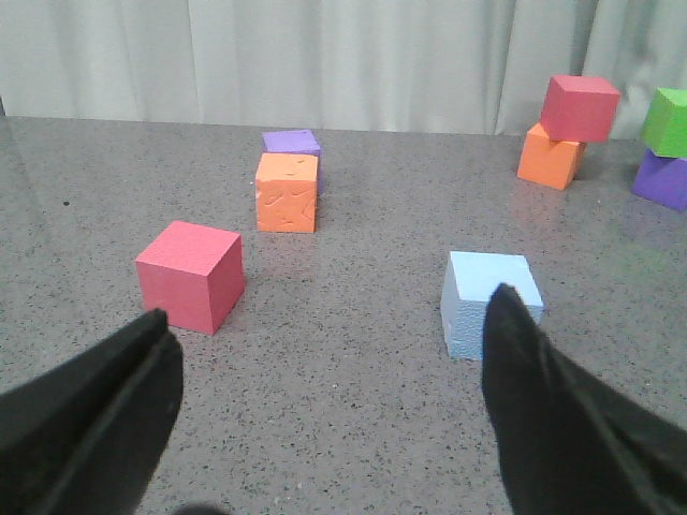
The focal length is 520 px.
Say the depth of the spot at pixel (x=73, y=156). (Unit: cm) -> About 68.7 centimetres from the camera.
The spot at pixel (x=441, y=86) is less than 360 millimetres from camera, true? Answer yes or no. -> No
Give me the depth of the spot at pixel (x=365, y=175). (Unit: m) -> The depth is 0.671 metres.
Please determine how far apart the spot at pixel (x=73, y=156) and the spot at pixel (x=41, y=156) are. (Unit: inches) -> My estimate is 1.6 inches.
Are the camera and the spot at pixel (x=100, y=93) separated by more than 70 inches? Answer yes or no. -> No
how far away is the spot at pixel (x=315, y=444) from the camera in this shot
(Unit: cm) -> Roughly 34.2 centimetres.
